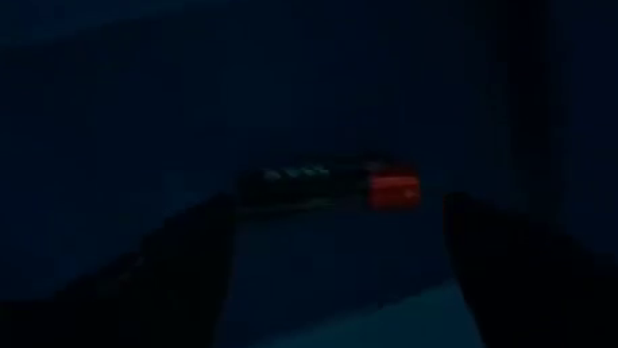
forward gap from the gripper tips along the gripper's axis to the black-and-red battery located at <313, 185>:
0.023 metres.
